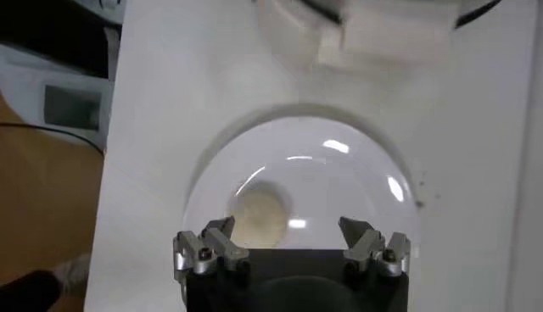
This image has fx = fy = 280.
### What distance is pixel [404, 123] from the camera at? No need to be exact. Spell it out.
fifteen inches

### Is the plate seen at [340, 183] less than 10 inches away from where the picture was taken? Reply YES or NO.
NO

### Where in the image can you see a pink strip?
not in the image

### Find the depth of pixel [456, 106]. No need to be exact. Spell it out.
fifteen inches

